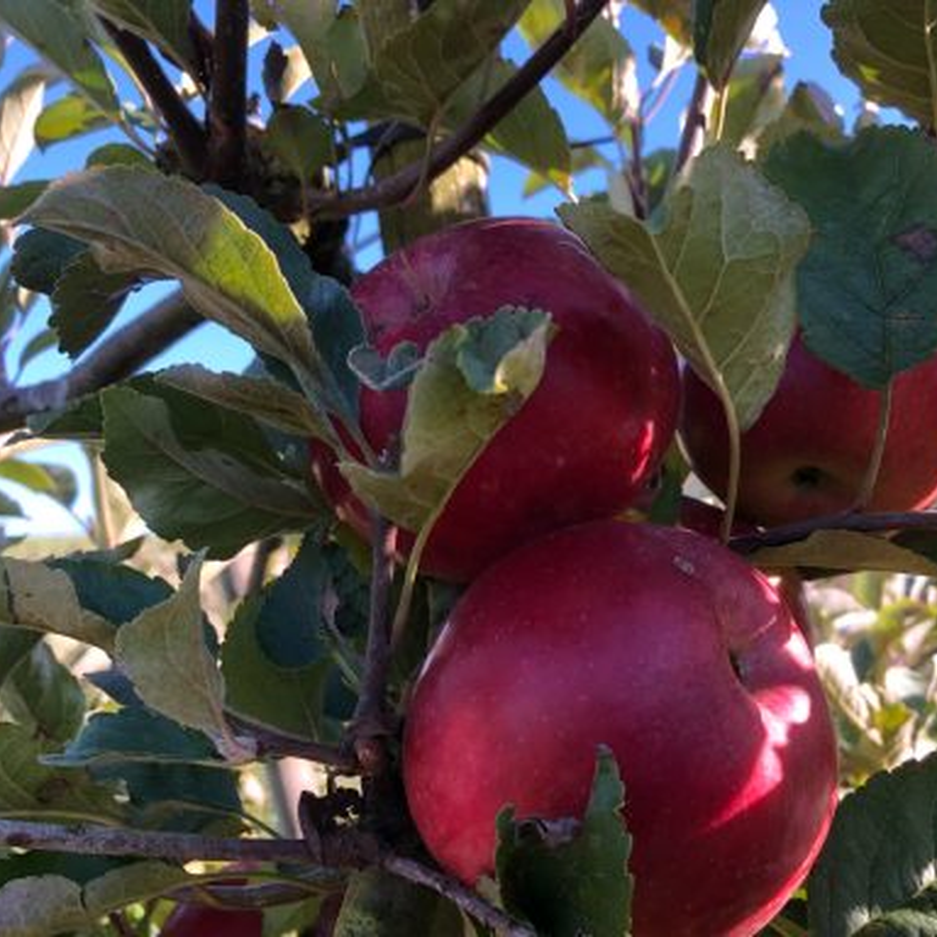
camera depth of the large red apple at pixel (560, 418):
40.2 centimetres
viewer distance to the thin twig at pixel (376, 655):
39.0 centimetres
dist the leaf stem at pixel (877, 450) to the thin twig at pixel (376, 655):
11.9 centimetres
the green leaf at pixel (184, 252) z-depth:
37.3 centimetres
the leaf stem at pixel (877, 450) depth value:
41.8 centimetres
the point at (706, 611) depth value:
37.9 centimetres
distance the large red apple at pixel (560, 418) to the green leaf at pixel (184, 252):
8.6 centimetres
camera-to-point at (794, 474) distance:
47.0 centimetres
